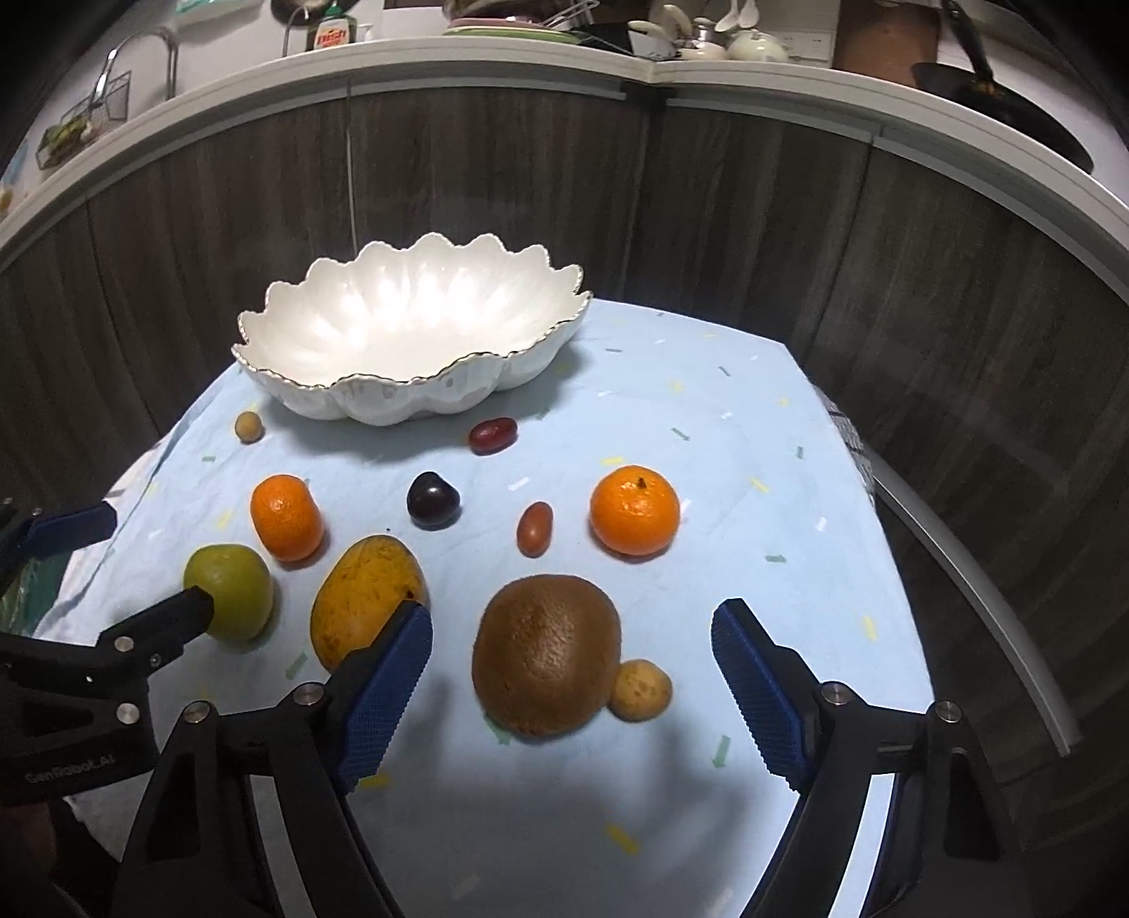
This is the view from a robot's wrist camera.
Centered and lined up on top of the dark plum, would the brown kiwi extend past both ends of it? yes
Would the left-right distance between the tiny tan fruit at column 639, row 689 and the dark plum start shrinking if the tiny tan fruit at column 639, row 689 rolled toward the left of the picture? yes
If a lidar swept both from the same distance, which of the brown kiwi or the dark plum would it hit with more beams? the brown kiwi
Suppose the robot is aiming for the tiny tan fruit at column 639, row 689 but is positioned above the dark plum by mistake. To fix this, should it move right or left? right
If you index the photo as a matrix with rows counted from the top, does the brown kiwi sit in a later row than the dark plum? yes
